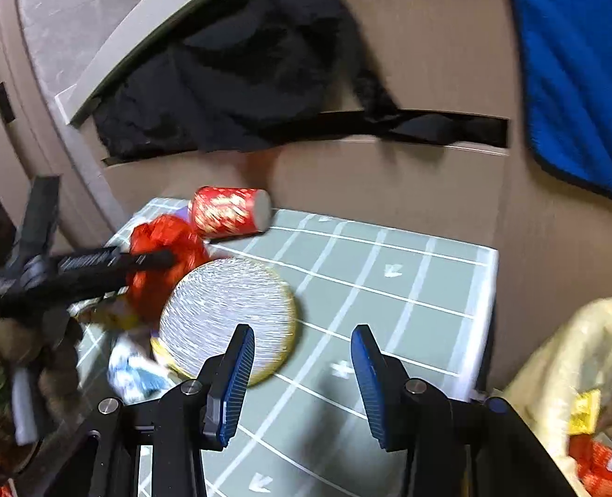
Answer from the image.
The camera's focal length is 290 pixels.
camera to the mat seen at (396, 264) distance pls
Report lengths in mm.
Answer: 246
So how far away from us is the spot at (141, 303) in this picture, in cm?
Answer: 22.3
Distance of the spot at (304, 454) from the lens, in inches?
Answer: 5.9
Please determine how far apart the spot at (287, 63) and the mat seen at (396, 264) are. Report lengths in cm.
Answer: 20.4
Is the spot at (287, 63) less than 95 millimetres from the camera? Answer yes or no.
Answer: No
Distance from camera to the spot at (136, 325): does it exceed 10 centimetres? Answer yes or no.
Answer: Yes
